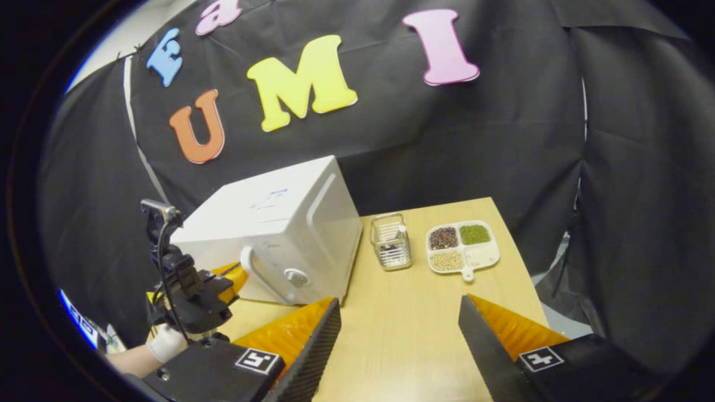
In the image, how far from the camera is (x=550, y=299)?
0.873 metres

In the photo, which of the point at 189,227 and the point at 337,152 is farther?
the point at 337,152

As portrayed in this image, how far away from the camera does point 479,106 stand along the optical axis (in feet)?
1.929

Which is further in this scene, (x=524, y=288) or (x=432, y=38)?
(x=432, y=38)

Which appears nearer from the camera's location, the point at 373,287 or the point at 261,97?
the point at 373,287

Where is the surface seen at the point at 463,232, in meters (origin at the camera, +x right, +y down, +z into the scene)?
(0.260, 0.088, 0.545)

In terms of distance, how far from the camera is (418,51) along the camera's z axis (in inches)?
21.47

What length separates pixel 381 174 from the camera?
78.5cm

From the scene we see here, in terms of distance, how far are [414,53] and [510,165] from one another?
50.7 cm

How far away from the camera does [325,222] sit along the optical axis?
47.7 centimetres

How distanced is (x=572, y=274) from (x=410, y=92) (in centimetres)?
128.7

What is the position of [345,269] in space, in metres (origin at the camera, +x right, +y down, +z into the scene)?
(-0.029, 0.174, 0.522)

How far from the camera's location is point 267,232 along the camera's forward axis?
1.186 feet

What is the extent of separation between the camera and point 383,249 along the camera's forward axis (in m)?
0.523

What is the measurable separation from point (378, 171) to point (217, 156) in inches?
26.77

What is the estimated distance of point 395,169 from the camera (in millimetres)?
763

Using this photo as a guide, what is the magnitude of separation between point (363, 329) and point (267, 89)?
85.9cm
